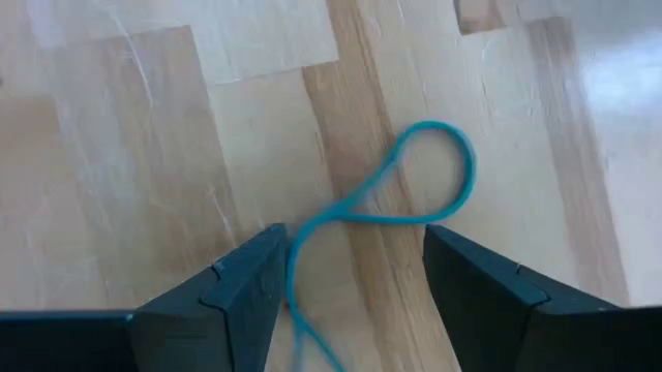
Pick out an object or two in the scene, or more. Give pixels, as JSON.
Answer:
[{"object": "teal rubber band", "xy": [398, 207]}]

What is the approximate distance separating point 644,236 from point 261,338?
0.442 feet

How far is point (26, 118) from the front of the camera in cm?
8.1

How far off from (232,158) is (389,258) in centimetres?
5.4

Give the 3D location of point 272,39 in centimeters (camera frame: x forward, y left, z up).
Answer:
(9.1, 1.5, 3.9)

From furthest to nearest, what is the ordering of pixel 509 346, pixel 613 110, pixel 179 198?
pixel 613 110, pixel 179 198, pixel 509 346

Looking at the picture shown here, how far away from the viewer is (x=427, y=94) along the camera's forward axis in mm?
100

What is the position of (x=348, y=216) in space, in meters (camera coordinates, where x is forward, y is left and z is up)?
(0.097, -0.005, -0.009)

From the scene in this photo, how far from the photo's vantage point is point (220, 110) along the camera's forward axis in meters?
0.09

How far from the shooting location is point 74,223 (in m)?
0.08

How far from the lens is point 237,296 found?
0.205 ft

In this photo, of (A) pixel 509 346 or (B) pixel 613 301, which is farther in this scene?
(B) pixel 613 301

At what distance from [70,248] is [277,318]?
0.06m

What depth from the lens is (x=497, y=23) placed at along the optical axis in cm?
10.3

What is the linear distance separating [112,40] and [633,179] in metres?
0.17

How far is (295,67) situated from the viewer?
0.09 metres

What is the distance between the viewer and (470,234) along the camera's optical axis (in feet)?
0.34

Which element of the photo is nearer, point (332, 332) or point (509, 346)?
point (509, 346)
